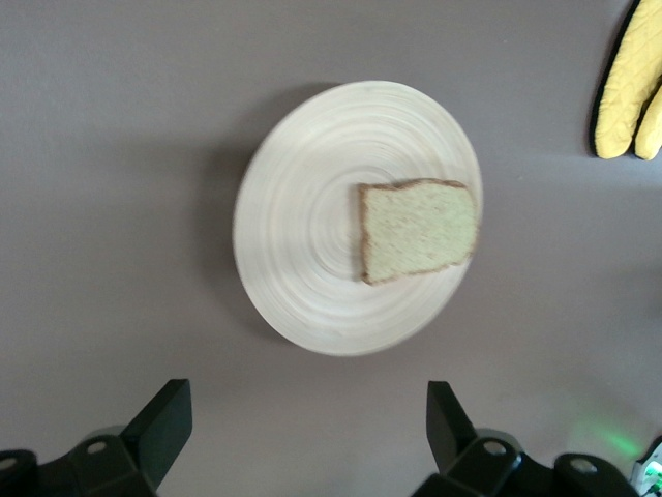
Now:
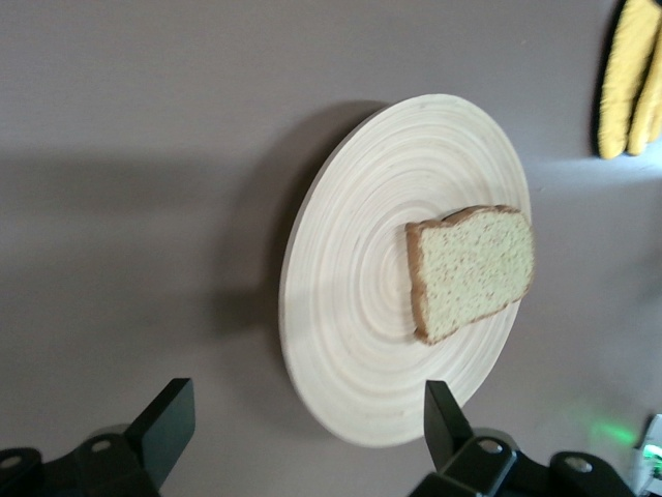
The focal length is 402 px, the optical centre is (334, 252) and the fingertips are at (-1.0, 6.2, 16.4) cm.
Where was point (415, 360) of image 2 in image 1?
[359, 296]
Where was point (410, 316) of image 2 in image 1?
[358, 260]
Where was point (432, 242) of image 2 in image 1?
[376, 200]
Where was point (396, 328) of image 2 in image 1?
[344, 267]
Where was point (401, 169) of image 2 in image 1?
[354, 138]
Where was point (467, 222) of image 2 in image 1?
[411, 188]
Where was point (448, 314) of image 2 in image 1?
[388, 262]
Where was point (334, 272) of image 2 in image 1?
[288, 212]
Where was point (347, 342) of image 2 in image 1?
[296, 267]
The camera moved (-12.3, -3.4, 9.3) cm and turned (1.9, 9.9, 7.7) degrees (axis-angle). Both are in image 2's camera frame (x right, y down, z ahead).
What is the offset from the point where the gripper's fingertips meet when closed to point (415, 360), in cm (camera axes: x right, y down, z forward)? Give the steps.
Same point in image 1: (359, 296)
Lens distortion: small
With the camera's turn undone = (359, 296) rotated by (-1.9, -9.9, -7.7) degrees = (296, 311)
Shift in x = 296 − 415 = -119 px
Pixels from centre = 296 − 334 = -38 px
Depth = (focal length × move right − pixels from centre × move ahead) / shift = (402 × (-12.3) − (-38) × 9.3) / (-119) = (-4944.6 − (-353.4)) / (-119) = -4591.2 / (-119) = 38.6 cm
Right of the camera = (x − centre x) × depth / focal length = (415 − 334) × 38.6 / 402 = 7.8 cm
Down from the camera = (y − centre y) × depth / focal length = (360 − 252) × 38.6 / 402 = 10.4 cm
Offset = (right, down, depth) − fingertips = (7.8, 10.4, 38.6) − (-1.0, 6.2, 16.4) = (8.8, 4.2, 22.2) cm
Would closing now pinch that exact spot? no
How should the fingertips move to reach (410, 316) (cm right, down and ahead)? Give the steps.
Same point in image 1: (358, 260)
Lens distortion: small
With the camera's turn undone = (358, 260) rotated by (-1.9, -9.9, -7.7) degrees = (290, 275)
Shift in x = 290 − 410 = -120 px
Pixels from centre = 290 − 334 = -44 px
Depth = (focal length × move right − pixels from centre × move ahead) / shift = (402 × (-12.3) − (-44) × 9.3) / (-120) = (-4944.6 − (-409.2)) / (-120) = -4535.4 / (-120) = 37.8 cm
Right of the camera = (x − centre x) × depth / focal length = (410 − 334) × 37.8 / 402 = 7.1 cm
Down from the camera = (y − centre y) × depth / focal length = (316 − 252) × 37.8 / 402 = 6.0 cm
Offset = (right, down, depth) − fingertips = (7.1, 6.0, 37.8) − (-1.0, 6.2, 16.4) = (8.1, -0.2, 21.4) cm
Would closing now pinch that exact spot? no
